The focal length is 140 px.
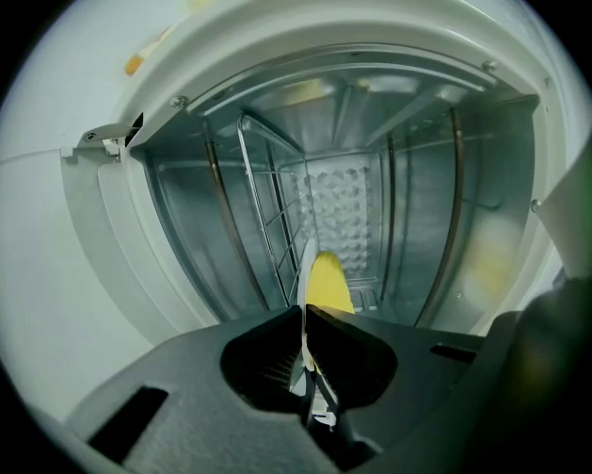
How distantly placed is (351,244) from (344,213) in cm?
7.1

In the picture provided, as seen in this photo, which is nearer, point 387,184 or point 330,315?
point 330,315

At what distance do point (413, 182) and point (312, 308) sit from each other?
206 millimetres

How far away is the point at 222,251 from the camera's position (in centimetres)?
11.6

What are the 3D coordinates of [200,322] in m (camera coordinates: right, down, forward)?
(-0.074, 0.067, 0.089)

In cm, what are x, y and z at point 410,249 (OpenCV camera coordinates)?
(17.8, 1.9, 18.4)

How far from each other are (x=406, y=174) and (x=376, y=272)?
8.85 inches

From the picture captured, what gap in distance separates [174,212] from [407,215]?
0.273 metres

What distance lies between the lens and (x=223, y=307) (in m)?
0.112

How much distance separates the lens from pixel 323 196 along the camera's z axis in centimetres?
26.4

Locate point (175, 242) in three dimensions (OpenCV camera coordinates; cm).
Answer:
(-7.9, 0.4, 7.7)

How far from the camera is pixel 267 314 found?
87 millimetres

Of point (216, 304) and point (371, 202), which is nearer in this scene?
point (216, 304)

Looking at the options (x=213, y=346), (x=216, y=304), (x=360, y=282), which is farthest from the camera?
(x=360, y=282)

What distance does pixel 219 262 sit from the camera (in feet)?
0.371

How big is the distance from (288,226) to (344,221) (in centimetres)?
11.5

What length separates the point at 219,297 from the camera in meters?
0.110

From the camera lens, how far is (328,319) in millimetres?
78

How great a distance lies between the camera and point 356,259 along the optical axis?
1.006 feet

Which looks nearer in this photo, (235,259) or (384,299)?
(235,259)

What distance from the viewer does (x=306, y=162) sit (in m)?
0.235

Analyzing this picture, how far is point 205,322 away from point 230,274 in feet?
0.154

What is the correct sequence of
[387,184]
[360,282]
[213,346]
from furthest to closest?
[360,282] → [387,184] → [213,346]
